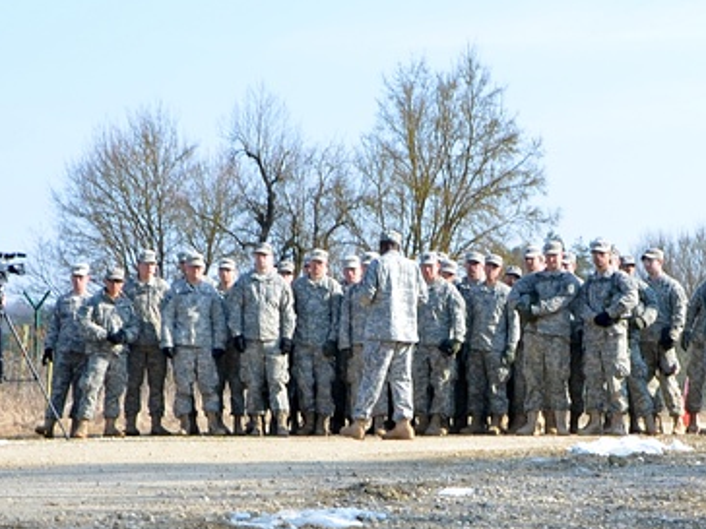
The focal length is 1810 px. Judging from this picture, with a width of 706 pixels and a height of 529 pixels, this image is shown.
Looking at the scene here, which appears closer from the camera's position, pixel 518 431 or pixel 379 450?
pixel 379 450

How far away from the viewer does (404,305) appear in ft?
59.0

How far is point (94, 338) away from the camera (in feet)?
65.0

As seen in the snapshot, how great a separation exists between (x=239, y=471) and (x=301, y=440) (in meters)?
5.01

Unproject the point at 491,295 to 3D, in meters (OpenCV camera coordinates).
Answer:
(1.54, 0.35, 20.13)

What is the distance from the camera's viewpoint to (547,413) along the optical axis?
65.8ft

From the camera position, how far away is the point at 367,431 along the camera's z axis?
19979 millimetres

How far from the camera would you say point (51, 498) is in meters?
10.9

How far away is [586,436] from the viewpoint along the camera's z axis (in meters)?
18.9

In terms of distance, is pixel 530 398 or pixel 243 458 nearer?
pixel 243 458

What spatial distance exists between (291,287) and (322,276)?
383mm

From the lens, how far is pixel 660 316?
19.9 meters

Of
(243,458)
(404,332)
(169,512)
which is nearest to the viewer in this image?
(169,512)

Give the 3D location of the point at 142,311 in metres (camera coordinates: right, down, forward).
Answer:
(-2.35, 0.52, 20.52)

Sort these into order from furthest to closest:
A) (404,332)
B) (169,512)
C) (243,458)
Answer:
(404,332), (243,458), (169,512)

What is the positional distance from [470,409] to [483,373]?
0.46m

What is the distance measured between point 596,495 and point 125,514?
282cm

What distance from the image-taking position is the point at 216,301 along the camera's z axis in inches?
804

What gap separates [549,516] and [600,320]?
9.58m

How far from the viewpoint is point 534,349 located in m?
19.8

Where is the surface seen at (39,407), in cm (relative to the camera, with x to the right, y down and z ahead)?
(-422, 194, 2485)

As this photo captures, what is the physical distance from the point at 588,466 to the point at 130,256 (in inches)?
1250
